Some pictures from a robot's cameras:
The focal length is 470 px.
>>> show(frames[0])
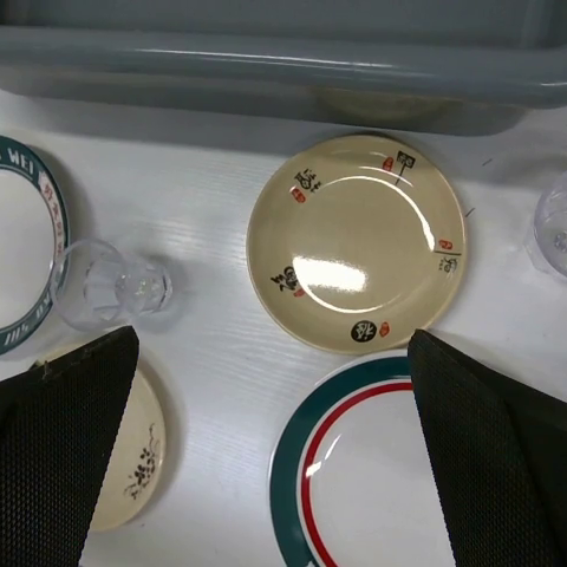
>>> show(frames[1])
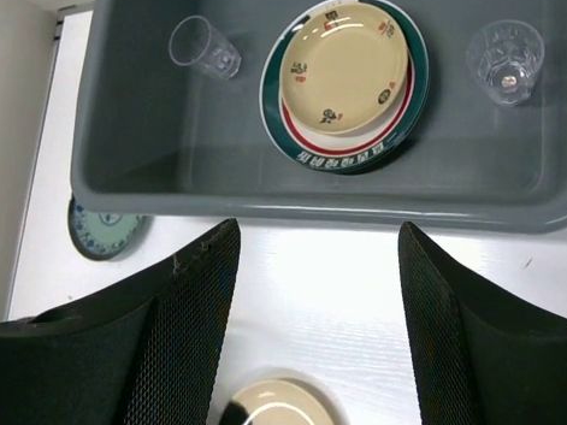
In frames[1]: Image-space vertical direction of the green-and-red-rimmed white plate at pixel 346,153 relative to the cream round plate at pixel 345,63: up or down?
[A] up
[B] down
[B] down
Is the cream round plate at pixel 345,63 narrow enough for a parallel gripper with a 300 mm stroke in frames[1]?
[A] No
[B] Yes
[B] Yes
